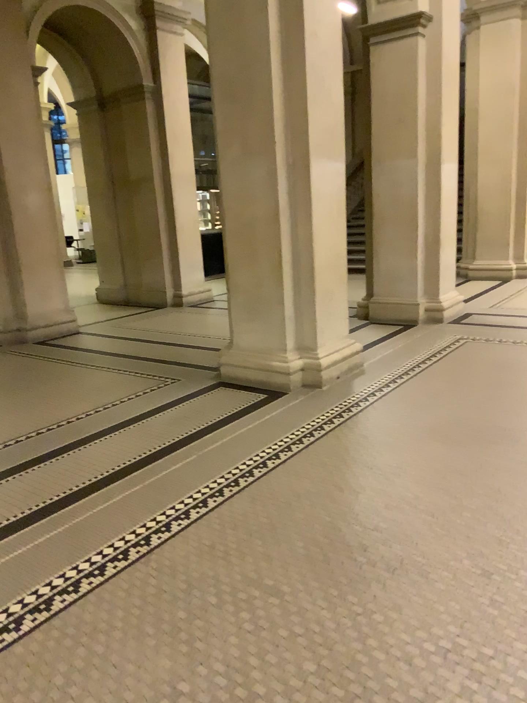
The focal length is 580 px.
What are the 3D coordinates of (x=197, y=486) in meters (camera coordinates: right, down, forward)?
(-0.34, 0.75, 3.06)

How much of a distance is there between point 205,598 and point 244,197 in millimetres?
3120

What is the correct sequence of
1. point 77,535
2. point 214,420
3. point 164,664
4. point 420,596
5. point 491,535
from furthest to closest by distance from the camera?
point 214,420
point 77,535
point 491,535
point 420,596
point 164,664

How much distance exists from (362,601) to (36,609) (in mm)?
1205

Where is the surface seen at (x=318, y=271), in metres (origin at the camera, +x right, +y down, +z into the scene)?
(0.44, -0.56, 4.54)

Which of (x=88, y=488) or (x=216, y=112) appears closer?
(x=88, y=488)

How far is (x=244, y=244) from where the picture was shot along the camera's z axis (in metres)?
4.60

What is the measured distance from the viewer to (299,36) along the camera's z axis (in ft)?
13.6

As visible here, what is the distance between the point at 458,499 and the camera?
2.73m

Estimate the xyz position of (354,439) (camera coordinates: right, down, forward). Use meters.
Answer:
(0.56, 0.58, 3.54)

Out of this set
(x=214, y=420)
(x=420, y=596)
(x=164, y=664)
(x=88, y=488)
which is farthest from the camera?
(x=214, y=420)

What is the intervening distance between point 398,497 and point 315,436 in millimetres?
898

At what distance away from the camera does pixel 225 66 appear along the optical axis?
170 inches

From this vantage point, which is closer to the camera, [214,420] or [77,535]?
[77,535]

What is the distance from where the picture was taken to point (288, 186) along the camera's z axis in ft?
14.3

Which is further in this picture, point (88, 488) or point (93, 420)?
point (93, 420)

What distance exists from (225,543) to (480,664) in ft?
3.63

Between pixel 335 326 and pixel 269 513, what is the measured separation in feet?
8.02

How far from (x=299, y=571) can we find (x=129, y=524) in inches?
34.6

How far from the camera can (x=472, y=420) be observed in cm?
367

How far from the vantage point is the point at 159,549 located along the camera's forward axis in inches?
98.5

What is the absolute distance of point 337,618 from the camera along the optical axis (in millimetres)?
2008

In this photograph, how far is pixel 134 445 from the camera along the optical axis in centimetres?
365
